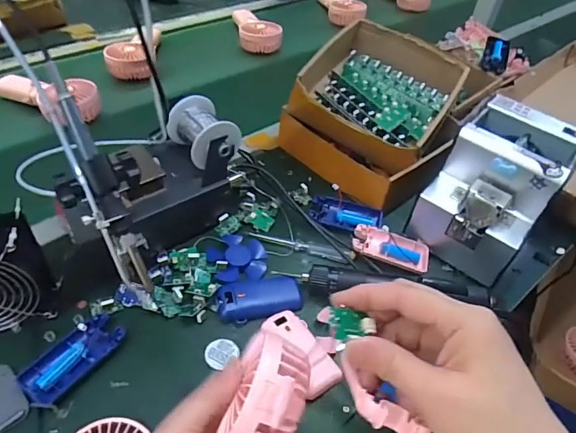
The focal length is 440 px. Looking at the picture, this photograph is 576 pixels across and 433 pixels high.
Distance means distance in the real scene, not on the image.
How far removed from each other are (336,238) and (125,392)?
0.289 metres

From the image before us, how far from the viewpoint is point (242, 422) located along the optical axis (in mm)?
278

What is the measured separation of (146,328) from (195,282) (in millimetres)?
71

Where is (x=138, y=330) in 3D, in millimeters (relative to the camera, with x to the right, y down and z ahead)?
(-156, 118, 460)

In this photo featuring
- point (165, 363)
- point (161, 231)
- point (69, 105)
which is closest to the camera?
point (69, 105)

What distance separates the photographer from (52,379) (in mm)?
409

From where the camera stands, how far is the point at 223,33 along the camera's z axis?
942 mm

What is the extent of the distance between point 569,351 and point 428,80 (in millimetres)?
521

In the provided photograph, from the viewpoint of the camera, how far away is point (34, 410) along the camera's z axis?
39.8 cm

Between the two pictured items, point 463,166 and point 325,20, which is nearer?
point 463,166

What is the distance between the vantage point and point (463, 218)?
0.509m

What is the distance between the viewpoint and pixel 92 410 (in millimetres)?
407

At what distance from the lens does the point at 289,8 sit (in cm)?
104.8

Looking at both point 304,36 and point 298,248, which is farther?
point 304,36

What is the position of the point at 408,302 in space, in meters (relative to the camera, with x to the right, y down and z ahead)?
(0.071, 0.050, 0.259)

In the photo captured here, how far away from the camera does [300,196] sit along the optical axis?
2.001 feet

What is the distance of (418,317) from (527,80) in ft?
2.324

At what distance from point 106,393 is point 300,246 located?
0.863ft

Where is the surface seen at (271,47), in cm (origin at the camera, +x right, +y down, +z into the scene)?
(-3.5, -34.6, 90.7)

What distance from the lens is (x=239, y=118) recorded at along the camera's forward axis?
0.873 metres

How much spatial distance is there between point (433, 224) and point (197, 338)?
1.055 ft

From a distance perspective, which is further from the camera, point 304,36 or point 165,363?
point 304,36

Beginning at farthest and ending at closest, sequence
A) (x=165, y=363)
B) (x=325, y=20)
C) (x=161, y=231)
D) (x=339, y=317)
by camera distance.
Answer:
(x=325, y=20) > (x=161, y=231) > (x=165, y=363) > (x=339, y=317)
